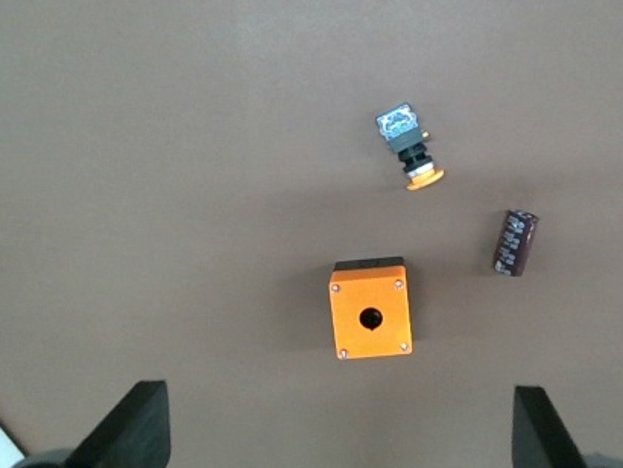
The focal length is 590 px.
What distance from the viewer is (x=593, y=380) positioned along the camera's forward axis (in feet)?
2.00

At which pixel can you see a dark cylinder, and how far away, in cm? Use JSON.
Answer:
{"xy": [512, 242], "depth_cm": 55.6}

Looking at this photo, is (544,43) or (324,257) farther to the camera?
(324,257)

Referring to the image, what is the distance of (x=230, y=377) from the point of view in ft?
2.16

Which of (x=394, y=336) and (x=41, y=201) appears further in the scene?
(x=41, y=201)

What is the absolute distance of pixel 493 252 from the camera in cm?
58.6

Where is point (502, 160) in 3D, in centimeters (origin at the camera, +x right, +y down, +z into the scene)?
(18.8, -7.2, 56.0)

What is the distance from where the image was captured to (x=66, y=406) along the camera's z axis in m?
0.69

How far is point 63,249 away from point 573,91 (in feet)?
1.77

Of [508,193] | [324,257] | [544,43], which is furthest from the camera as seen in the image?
[324,257]

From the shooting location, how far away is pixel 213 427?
67.6cm

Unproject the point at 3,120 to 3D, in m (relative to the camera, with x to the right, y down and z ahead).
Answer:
(-0.302, -0.113, 0.613)

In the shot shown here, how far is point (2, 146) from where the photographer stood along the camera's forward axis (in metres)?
0.62

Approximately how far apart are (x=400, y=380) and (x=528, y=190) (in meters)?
0.24

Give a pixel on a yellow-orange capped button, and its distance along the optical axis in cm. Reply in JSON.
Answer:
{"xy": [407, 146], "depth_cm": 54.2}

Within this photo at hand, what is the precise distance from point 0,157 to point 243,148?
246 mm

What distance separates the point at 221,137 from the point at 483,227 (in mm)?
277

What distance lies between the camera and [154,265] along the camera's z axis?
0.63 metres

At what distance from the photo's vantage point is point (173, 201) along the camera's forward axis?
61.3cm
